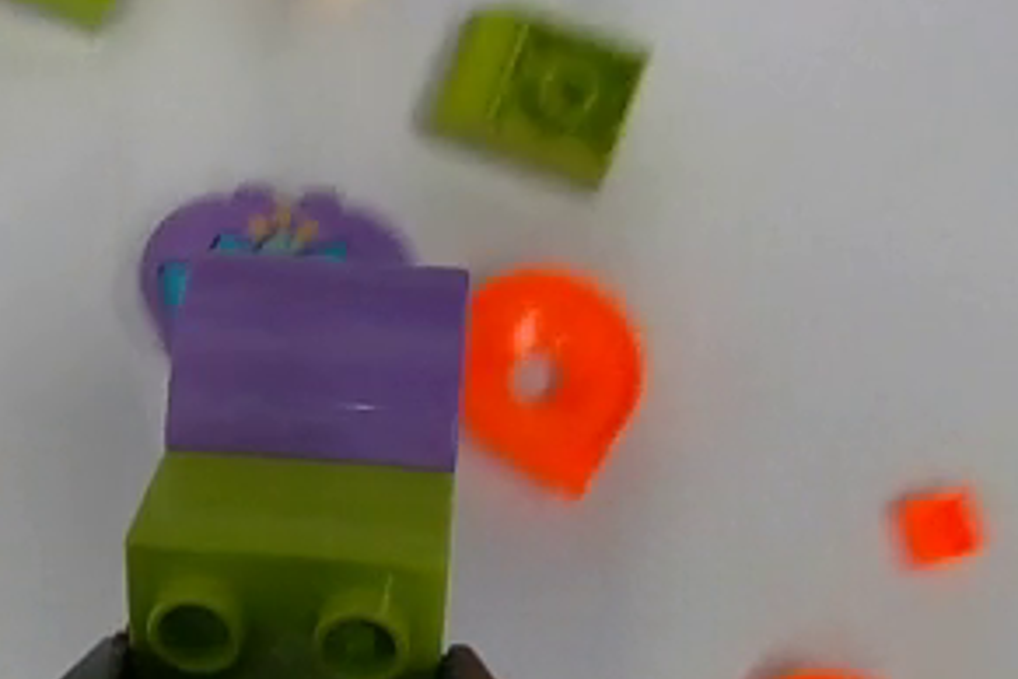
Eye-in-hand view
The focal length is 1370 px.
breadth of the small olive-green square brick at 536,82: 0.044 metres.
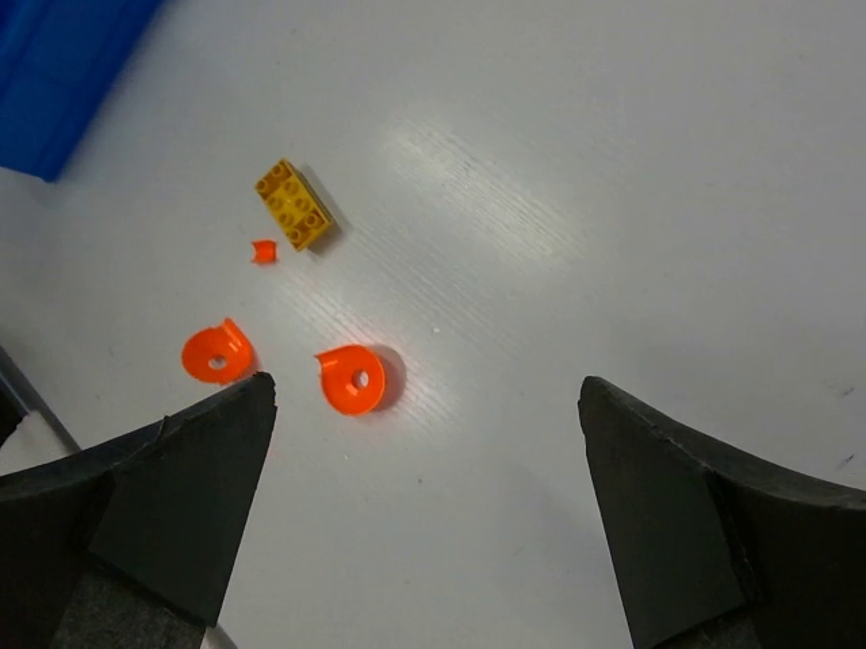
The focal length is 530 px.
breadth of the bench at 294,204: 0.033 metres.
